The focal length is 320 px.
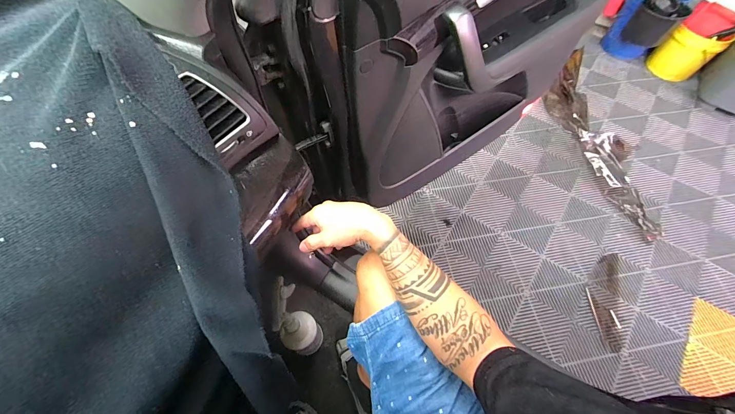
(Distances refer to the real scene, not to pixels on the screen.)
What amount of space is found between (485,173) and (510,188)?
149 millimetres

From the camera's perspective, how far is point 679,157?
1803mm

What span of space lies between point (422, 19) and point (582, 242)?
1.471 m

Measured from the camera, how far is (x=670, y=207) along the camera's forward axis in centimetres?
161.0

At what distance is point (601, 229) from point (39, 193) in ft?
6.273

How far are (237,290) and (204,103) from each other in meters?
0.206

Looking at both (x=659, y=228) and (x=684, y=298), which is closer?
(x=684, y=298)

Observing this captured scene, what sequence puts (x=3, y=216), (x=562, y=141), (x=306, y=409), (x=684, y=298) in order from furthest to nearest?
(x=562, y=141) → (x=684, y=298) → (x=306, y=409) → (x=3, y=216)

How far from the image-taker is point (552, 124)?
75.67 inches

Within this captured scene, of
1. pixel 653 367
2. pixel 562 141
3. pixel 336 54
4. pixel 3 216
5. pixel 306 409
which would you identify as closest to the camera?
pixel 3 216

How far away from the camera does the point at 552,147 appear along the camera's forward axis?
1866 millimetres

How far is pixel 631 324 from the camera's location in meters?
1.336

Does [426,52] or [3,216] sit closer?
[3,216]

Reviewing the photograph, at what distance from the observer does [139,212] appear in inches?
11.90

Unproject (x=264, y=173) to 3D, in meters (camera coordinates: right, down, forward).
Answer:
(-0.131, -0.042, 0.409)

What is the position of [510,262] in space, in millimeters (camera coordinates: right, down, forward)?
(657, 256, 1480)

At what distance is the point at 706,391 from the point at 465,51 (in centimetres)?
162.3

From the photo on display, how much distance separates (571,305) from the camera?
4.489 ft

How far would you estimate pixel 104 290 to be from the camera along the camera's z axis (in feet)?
0.947

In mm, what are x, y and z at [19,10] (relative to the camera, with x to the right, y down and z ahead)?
(-343, -193, 317)

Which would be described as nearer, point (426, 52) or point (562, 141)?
point (426, 52)

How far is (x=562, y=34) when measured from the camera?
33.40 inches

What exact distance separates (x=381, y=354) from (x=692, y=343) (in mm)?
1597
